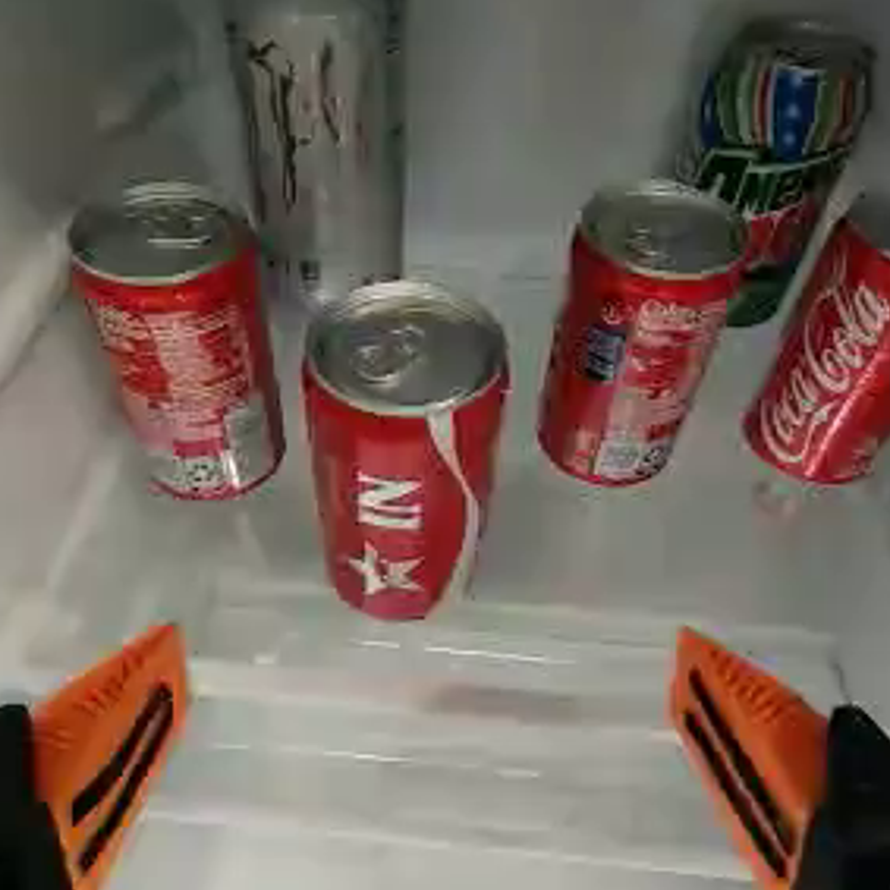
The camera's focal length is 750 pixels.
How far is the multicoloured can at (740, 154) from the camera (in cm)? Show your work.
Real size ≈ 6.4 cm
Endpoints: (691, 131), (827, 196)
Size in the image = √((827 - 691)² + (196 - 131)²) = 151 px
Distance = focal length · real size / size in the image = 750 · 6.4 / 151 = 31.8 cm
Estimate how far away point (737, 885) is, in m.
0.556
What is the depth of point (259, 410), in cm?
27.1
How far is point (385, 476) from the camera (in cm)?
20.4
